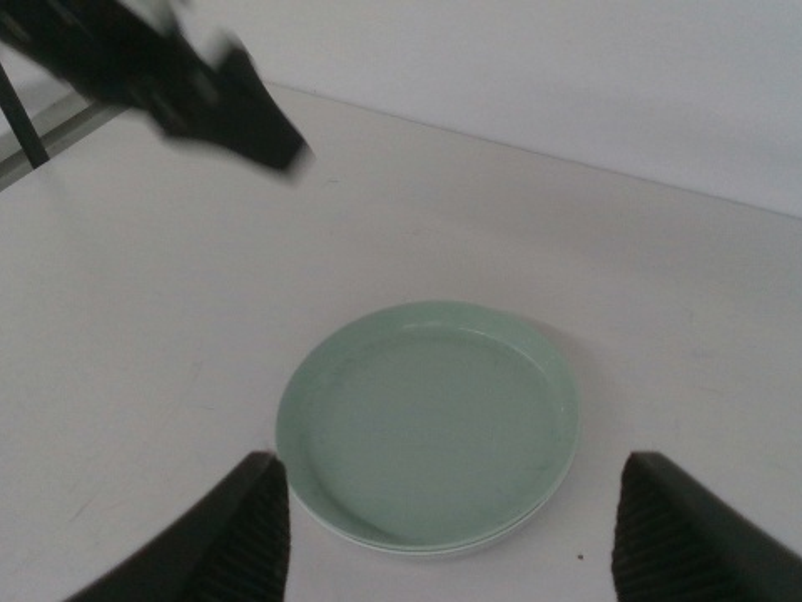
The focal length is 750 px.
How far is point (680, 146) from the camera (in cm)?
60.9
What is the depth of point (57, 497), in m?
0.472
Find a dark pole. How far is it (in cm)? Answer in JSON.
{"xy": [10, 109], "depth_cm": 73.1}
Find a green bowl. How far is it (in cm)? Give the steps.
Pixel: (426, 417)
Edges: (278, 428), (577, 428)
Span in pixels = 577 - 278 = 299 px
Real span ≈ 18.3 cm
Depth = focal length · real span / span in pixels = 750 · 18.3 / 299 = 45.9 cm
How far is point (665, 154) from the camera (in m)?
0.623
